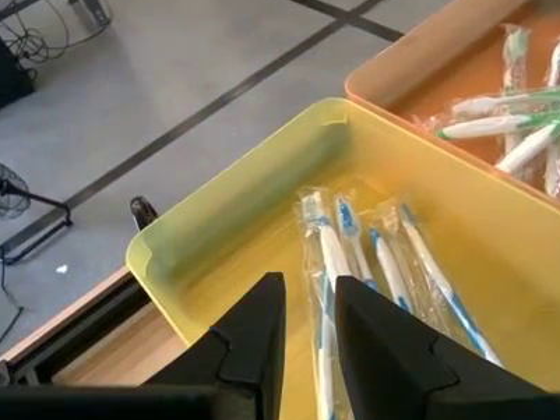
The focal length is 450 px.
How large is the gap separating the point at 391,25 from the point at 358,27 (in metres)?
0.150

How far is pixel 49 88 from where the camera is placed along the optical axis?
7.933 feet

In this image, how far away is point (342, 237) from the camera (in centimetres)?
30.9

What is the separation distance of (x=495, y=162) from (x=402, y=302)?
0.135m

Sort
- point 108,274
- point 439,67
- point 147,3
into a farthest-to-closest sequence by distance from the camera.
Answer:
point 147,3
point 108,274
point 439,67

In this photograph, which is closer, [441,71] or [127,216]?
[441,71]

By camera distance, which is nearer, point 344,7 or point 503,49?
point 503,49

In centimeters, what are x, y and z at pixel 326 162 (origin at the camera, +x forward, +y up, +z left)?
(35.8, 3.7, -3.6)

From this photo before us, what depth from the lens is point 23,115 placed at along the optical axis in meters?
2.294

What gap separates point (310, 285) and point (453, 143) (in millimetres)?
156

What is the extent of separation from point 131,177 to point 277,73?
777 mm

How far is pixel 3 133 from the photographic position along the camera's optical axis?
222.8cm

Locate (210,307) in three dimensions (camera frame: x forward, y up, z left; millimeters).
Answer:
(310, -68, 48)

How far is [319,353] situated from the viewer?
0.867 feet

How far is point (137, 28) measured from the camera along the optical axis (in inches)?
103.26

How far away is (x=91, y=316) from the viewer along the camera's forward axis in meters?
0.322

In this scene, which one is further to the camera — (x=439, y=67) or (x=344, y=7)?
(x=344, y=7)

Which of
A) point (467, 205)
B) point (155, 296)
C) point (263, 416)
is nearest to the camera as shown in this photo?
point (263, 416)

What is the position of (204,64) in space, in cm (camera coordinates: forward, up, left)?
(219.3, 69.9, 36.5)

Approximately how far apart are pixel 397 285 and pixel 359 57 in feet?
5.921

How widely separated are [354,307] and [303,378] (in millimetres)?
198

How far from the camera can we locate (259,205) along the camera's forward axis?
332 millimetres

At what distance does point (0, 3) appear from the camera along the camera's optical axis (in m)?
2.547
